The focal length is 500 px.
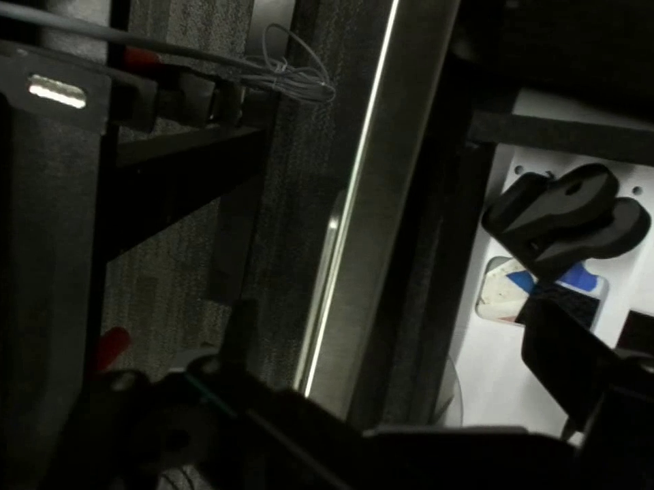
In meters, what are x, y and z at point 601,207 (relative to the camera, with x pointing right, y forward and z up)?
(0.100, 0.188, 0.013)

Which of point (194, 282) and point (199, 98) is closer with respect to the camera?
point (199, 98)

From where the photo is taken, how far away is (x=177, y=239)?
39.64 inches

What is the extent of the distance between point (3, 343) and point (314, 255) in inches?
30.21

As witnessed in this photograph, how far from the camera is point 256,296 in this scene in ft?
3.362

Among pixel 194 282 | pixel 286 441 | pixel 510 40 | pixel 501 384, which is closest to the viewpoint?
pixel 286 441

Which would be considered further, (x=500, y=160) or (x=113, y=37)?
(x=500, y=160)

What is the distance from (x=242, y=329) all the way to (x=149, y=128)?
0.275ft

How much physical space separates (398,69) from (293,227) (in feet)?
2.714

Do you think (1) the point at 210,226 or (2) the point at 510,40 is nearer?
(2) the point at 510,40

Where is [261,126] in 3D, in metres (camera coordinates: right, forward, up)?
(-0.112, 0.854, 0.203)

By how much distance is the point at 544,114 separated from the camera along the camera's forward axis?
0.186 m

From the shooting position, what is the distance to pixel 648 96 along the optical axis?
0.555ft

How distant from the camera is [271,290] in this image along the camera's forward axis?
101.6 centimetres

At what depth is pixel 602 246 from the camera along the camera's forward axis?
7.59 inches

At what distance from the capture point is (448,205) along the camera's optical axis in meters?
0.183

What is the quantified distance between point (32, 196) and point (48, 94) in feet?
0.213

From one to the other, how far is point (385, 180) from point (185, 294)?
953 mm

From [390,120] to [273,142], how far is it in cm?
79.5

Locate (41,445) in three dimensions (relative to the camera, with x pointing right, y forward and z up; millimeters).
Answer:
(-143, 243, -101)

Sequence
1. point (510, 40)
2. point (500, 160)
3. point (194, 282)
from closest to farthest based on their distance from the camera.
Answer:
1. point (510, 40)
2. point (500, 160)
3. point (194, 282)

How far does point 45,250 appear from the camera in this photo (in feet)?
0.690

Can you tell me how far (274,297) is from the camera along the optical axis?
40.14 inches
